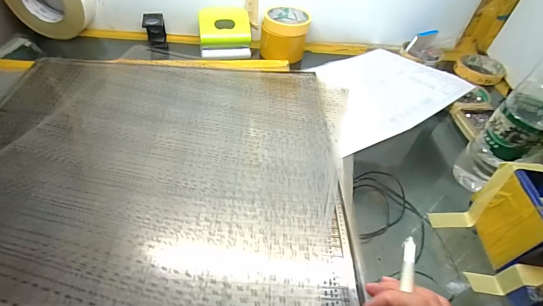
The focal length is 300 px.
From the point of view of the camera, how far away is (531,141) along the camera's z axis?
0.33 m

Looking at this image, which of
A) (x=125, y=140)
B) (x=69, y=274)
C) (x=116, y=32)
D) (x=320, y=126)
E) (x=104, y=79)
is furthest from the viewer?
(x=116, y=32)

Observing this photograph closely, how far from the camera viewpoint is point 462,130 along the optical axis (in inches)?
19.93

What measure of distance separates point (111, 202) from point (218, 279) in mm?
153

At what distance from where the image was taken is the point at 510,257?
0.31 m

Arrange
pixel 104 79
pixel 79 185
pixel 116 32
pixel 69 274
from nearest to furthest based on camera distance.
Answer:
pixel 69 274 → pixel 79 185 → pixel 104 79 → pixel 116 32

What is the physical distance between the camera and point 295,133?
433 mm

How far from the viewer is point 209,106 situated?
47.7 centimetres

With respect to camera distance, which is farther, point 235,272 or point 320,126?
point 320,126

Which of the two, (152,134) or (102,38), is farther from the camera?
(102,38)

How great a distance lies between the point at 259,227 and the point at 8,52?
2.008ft

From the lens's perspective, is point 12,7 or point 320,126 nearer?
point 320,126

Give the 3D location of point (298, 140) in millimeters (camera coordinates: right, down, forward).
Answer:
(37, -17, 421)

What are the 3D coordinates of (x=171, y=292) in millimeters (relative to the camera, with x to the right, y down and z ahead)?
(-92, 128, 266)

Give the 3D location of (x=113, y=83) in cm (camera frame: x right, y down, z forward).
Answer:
(-26.9, -11.7, 49.6)

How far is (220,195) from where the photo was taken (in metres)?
0.35

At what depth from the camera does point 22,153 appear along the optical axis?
0.37 m

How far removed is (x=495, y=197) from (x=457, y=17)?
472 mm

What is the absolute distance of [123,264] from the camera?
0.29 meters

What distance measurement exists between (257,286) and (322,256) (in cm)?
7.6

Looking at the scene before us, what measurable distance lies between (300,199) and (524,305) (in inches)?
9.20

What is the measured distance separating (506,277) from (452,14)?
54.7 cm

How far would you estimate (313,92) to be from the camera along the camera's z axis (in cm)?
52.5
